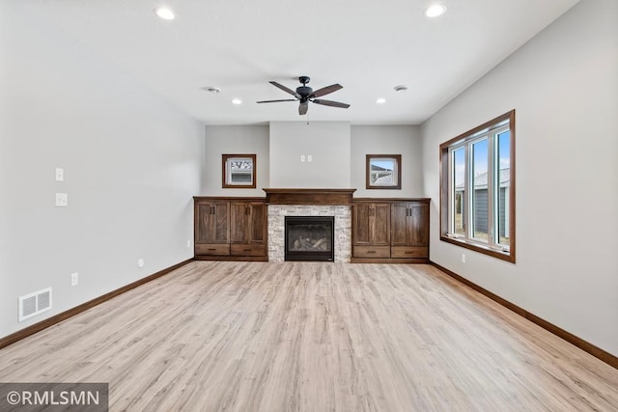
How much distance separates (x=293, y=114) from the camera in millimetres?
5137

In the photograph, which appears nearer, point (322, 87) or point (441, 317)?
point (441, 317)

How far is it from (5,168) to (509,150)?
4642 millimetres

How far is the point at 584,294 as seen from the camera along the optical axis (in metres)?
2.17

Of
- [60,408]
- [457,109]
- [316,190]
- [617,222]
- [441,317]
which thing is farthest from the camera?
[316,190]

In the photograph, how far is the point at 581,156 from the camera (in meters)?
2.21

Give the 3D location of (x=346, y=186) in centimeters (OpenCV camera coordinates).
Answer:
(73, -38, 563)

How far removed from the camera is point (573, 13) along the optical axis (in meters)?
2.26

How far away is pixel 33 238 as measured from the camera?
7.87 feet

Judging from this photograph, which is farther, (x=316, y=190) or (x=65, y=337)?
(x=316, y=190)

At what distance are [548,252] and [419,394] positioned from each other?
1841mm

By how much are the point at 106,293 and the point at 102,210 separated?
3.05 ft

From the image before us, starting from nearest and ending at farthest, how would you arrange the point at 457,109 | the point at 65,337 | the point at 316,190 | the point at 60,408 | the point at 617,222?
the point at 60,408, the point at 617,222, the point at 65,337, the point at 457,109, the point at 316,190

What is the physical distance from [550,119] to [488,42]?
37.4 inches

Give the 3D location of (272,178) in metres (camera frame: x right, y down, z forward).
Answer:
(-0.72, -0.53, 5.67)

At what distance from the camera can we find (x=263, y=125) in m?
6.03

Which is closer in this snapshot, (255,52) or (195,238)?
(255,52)

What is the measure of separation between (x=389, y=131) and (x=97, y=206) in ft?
16.8

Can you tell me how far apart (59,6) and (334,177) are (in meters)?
4.31

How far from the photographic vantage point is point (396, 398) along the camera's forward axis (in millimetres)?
1612

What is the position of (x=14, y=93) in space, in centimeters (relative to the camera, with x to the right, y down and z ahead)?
(-232, -89, 225)

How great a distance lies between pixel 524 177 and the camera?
111 inches

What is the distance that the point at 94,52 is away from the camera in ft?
9.86
